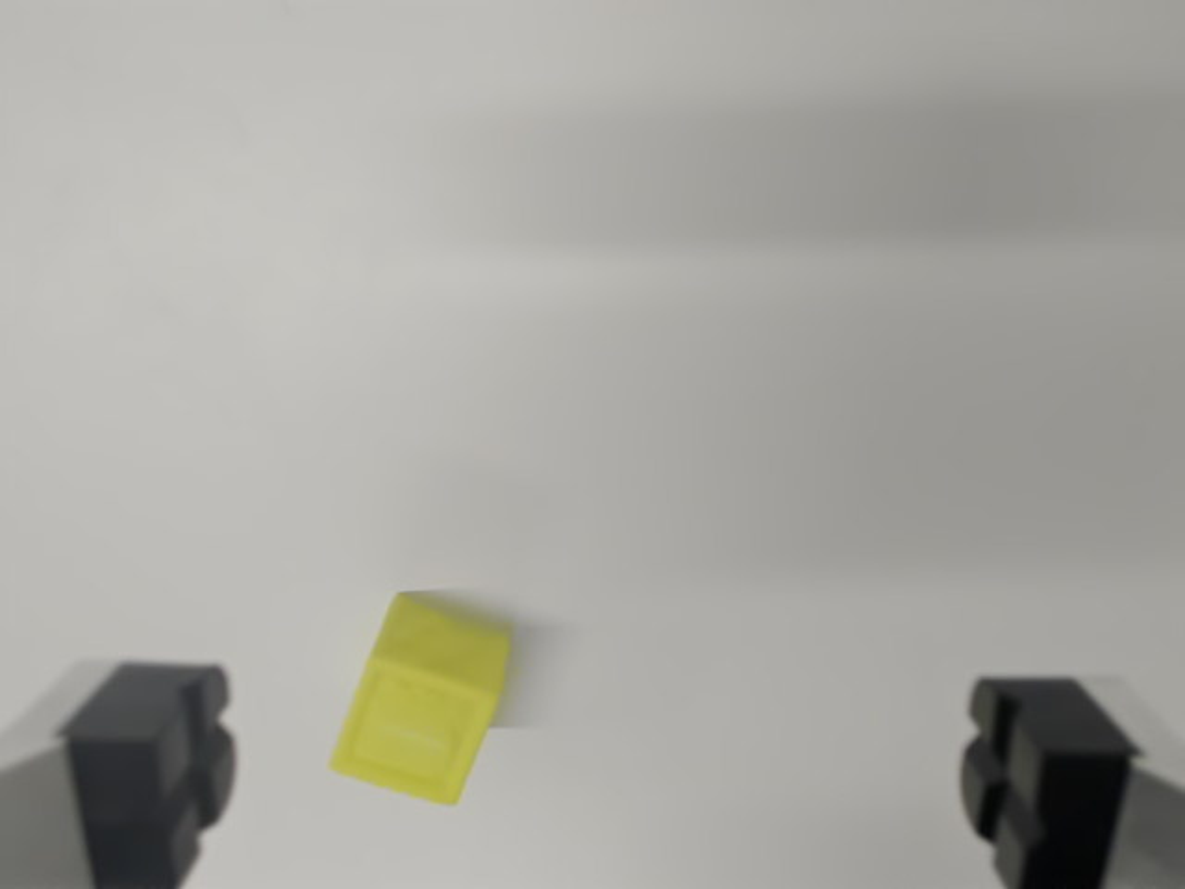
For the yellow cube at <430, 689>, is its width over 4 cm? Reply YES or NO. YES.
Check the length of the yellow cube at <430, 689>. (in cm) Number only. 7.9
